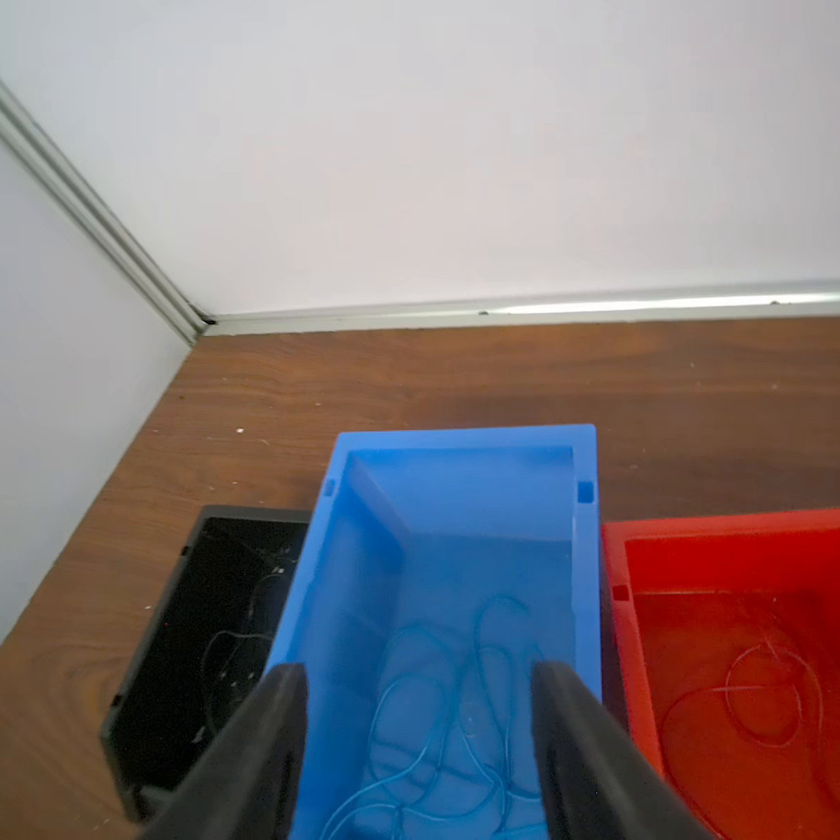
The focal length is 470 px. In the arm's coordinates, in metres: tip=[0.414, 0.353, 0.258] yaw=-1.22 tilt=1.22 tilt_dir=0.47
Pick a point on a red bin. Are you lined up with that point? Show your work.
Red bin: pixel (752, 520)
Going straight down, the gripper lands at: (531, 813)
Offset right in the picture ≈ 0.135 m
Offset up in the picture ≈ 0.099 m
Picture right, in the arm's axes = (cos(yaw), sin(yaw)) = (cos(-1.22), sin(-1.22)) = (0.344, -0.939)
Picture up, in the arm's axes = (-sin(yaw), cos(yaw)) = (0.939, 0.344)
Move = offset right × picture right + offset up × picture up = 0.135 × (0.344, -0.939) + 0.099 × (0.939, 0.344) = (0.139, -0.093) m
Goal = tip + move = (0.414, 0.353) + (0.139, -0.093) = (0.553, 0.260) m
Distance to move = √(0.139² + (-0.093)²) = 0.167 m
Lined up (within 0.02 m)? 0.167 ≥ 0.02, so no
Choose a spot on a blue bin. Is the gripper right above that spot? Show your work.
Blue bin: pixel (465, 435)
Going straight down, the gripper lands at: (531, 813)
Offset right in the picture ≈ 0.005 m (as if seen from straight overhead; perspective puts the point's pixel left of the landing spot)
Offset up in the picture ≈ 0.153 m
Picture right, in the arm's axes = (cos(yaw), sin(yaw)) = (cos(-1.22), sin(-1.22)) = (0.344, -0.939)
Picture up, in the arm's axes = (-sin(yaw), cos(yaw)) = (0.939, 0.344)
Move = offset right × picture right + offset up × picture up = 0.005 × (0.344, -0.939) + 0.153 × (0.939, 0.344) = (0.145, 0.048) m
Goal = tip + move = (0.414, 0.353) + (0.145, 0.048) = (0.559, 0.401) m
Distance to move = √(0.145² + 0.048²) = 0.153 m
Lined up (within 0.02 m)? 0.153 ≥ 0.02, so no
